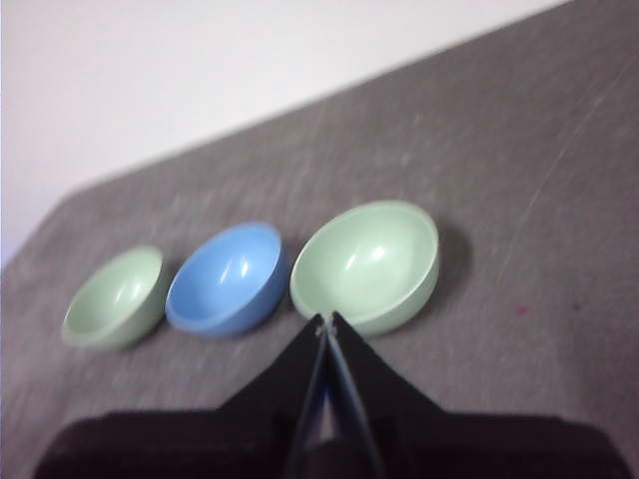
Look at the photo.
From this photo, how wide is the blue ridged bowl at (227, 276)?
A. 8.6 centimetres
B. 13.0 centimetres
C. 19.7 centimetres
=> B.
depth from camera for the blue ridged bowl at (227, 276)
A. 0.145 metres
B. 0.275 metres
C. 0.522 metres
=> C.
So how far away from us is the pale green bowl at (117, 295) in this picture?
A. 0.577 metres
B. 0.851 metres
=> A.
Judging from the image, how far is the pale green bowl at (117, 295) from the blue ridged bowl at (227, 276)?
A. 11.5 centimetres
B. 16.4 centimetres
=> B.
